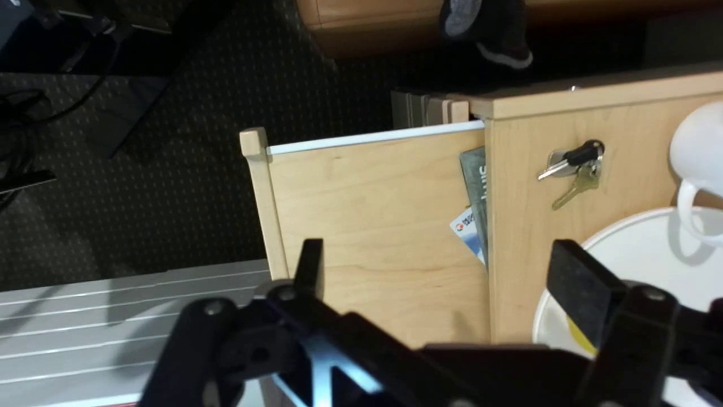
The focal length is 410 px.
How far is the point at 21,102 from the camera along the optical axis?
1.04m

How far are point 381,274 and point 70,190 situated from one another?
40.84 inches

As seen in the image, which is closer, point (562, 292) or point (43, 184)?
point (562, 292)

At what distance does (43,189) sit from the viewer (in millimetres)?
1109

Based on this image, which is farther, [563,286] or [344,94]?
[344,94]

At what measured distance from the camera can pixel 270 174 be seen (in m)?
0.43

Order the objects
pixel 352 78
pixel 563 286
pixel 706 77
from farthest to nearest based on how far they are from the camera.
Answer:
1. pixel 352 78
2. pixel 706 77
3. pixel 563 286

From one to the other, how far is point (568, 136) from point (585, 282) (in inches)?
11.79

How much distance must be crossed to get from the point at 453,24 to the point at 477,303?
0.991 ft

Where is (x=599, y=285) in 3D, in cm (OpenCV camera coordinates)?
(7.3, 2.5, 12.8)

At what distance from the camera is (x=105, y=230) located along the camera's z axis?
1.15 metres

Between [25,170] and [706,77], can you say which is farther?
[25,170]

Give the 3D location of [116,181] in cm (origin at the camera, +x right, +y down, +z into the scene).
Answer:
(-65.9, -6.3, 110.9)

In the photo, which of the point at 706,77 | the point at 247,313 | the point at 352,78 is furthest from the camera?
the point at 352,78

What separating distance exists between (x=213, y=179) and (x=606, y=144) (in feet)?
3.17

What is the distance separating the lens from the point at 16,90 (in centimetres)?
103.3

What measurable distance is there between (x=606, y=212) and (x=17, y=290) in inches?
54.83

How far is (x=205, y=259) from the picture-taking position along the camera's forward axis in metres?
1.19

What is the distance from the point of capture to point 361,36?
1.471 ft

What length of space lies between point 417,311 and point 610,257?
21.0 cm

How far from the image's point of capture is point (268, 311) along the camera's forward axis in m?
0.11

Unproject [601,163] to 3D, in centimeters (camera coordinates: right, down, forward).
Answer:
(23.0, -4.0, 39.9)

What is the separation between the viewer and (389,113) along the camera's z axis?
42.36 inches
